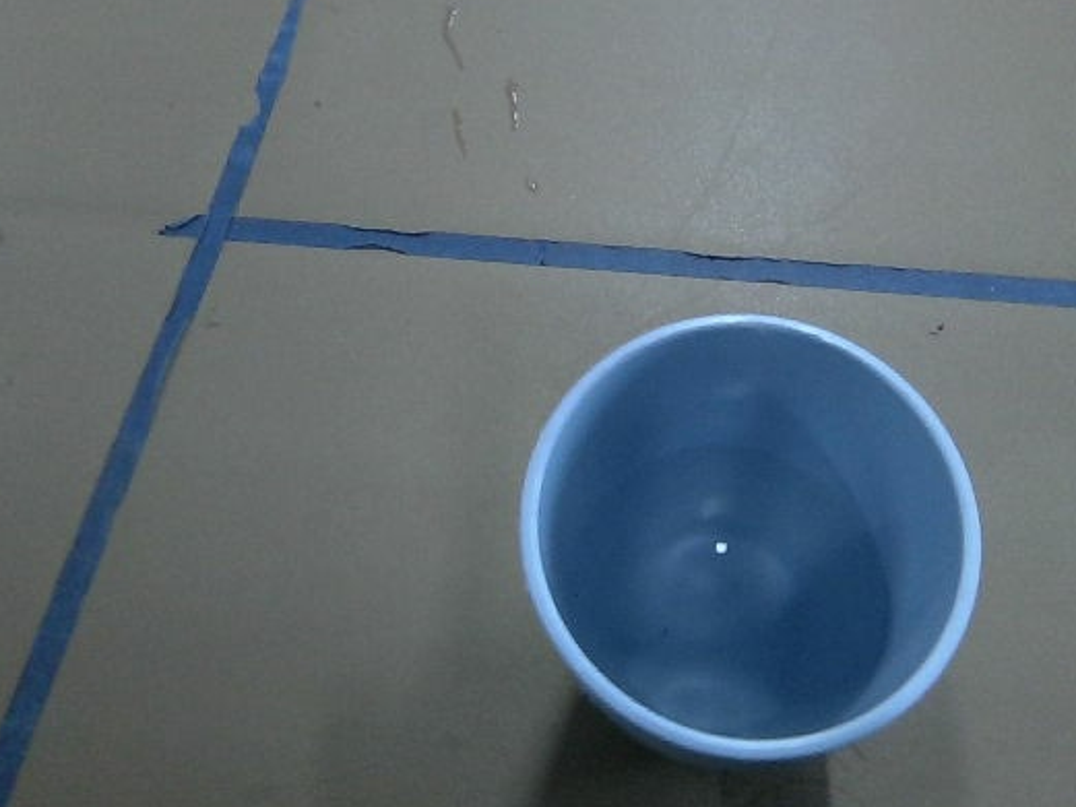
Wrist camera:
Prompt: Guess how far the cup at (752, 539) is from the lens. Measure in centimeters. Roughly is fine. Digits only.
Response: 25

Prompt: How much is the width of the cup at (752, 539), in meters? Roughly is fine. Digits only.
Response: 0.08

